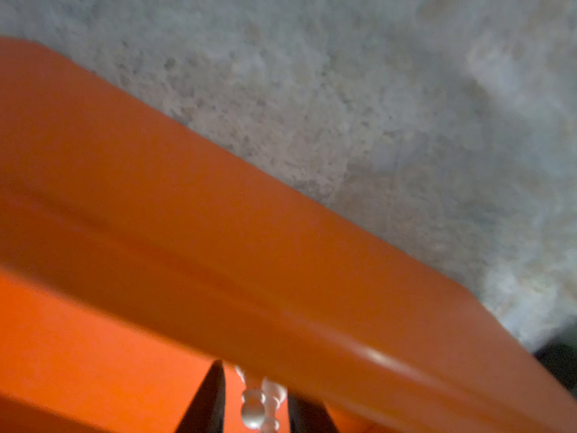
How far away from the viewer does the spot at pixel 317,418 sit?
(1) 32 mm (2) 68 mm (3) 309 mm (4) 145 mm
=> 2
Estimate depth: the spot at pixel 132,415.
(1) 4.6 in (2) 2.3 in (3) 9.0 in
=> 1
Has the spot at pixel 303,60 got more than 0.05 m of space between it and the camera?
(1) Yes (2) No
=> 1
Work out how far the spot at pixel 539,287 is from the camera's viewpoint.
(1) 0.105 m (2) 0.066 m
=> 1
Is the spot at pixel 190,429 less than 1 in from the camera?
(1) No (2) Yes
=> 1
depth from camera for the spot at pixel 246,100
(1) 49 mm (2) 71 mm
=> 2
